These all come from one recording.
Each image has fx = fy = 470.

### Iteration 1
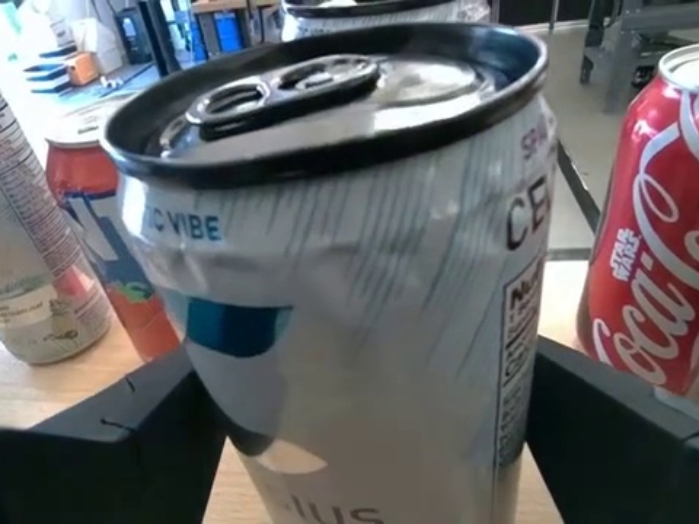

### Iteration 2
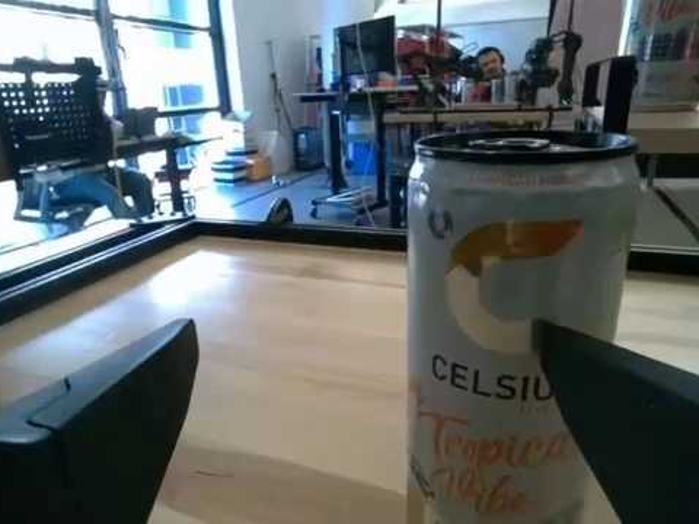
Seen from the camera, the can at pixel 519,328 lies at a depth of 4.3 inches.
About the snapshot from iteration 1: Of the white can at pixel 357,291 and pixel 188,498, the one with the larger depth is pixel 188,498.
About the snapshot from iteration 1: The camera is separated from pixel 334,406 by 2.5 inches.
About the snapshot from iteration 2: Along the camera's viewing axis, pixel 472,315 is 4.4 inches out.
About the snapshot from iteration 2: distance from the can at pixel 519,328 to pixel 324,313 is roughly 11.3 inches
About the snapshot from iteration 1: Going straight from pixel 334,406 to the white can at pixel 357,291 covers 0.8 inches.
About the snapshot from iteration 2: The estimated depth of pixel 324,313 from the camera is 15.3 inches.
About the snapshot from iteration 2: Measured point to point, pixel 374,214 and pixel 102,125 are 80.7 inches apart.
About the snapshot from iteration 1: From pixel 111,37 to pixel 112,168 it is 218.3 inches.
